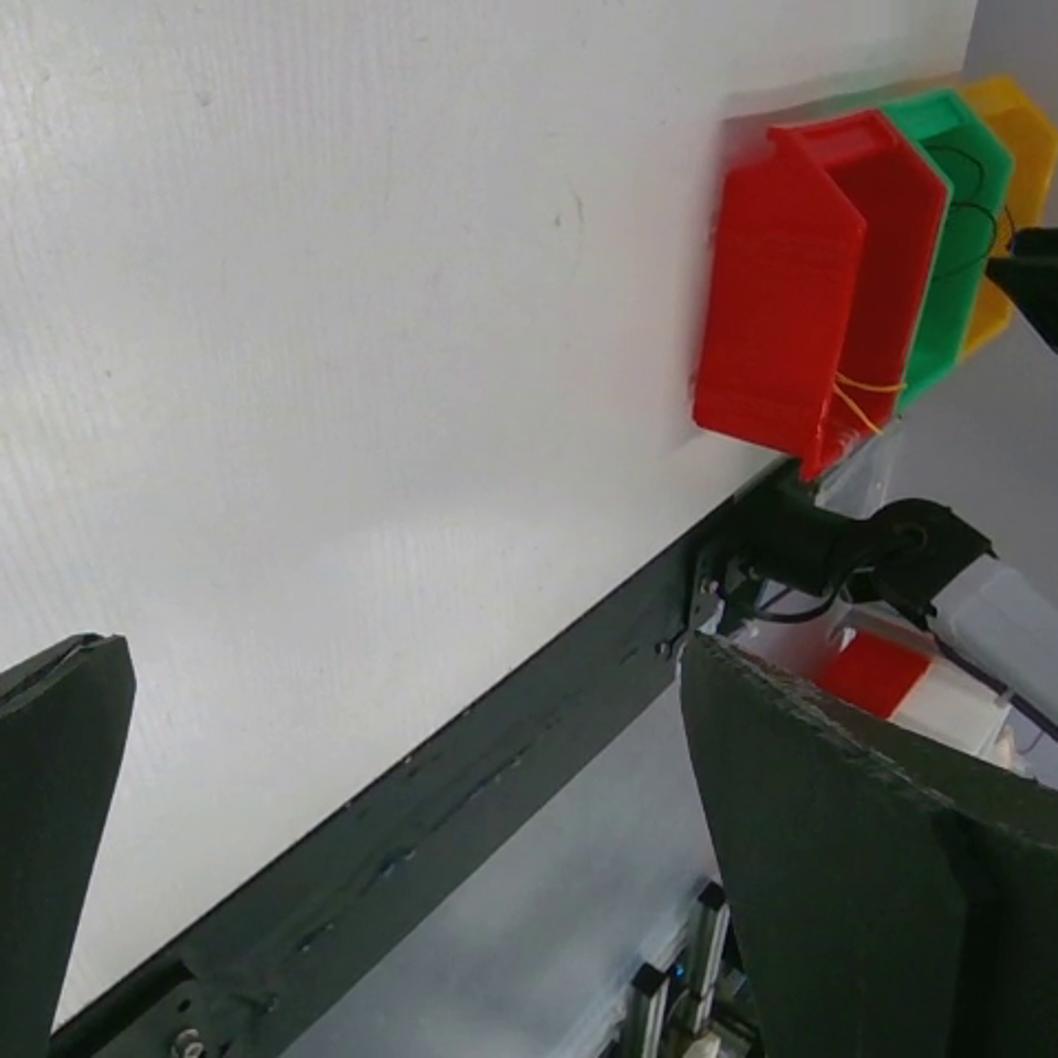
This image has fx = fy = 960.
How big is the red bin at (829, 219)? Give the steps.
Real size ≈ 18.8 cm
Edge pixels: (772, 449), (855, 116)
Apparent size = √((855 - 772)² + (449 - 116)²) = 343 px
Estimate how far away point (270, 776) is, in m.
0.402
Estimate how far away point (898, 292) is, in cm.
56.9
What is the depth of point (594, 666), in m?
0.594
